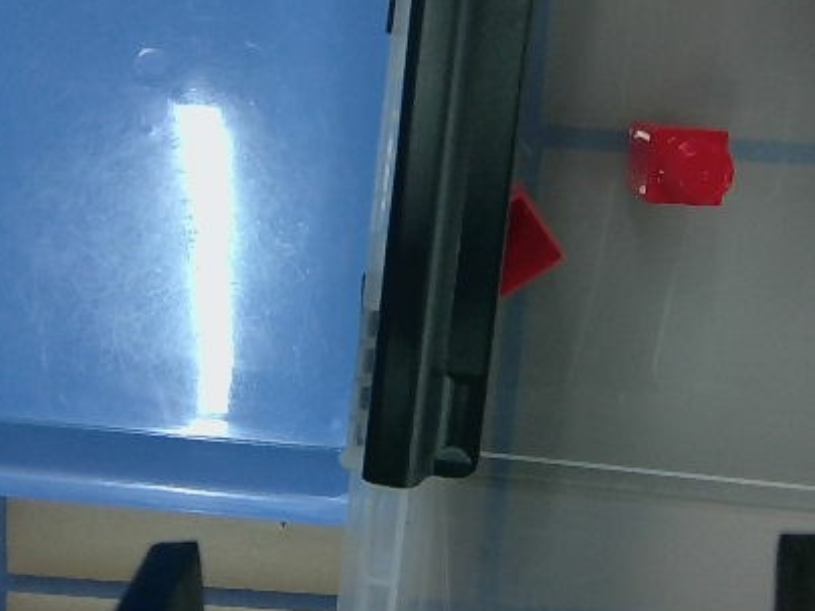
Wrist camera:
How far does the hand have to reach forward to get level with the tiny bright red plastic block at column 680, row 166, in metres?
about 0.215 metres
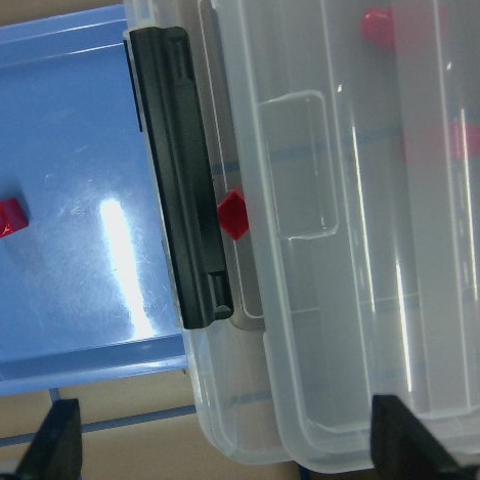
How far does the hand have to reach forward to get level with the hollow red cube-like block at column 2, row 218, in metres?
about 0.268 metres
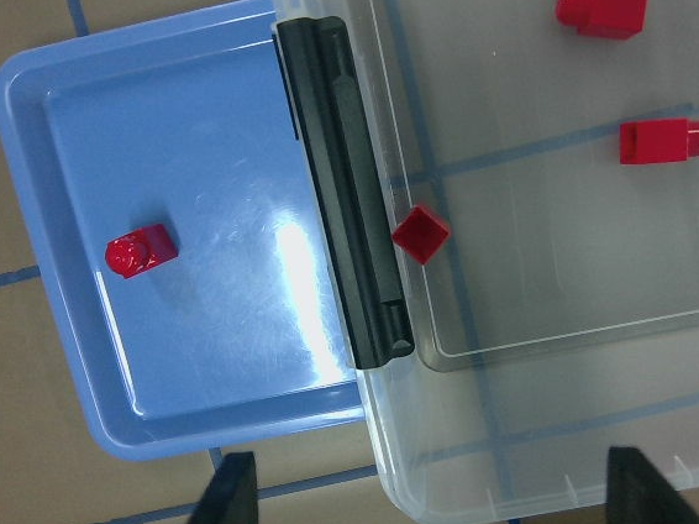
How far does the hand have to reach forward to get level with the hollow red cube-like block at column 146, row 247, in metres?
about 0.276 metres
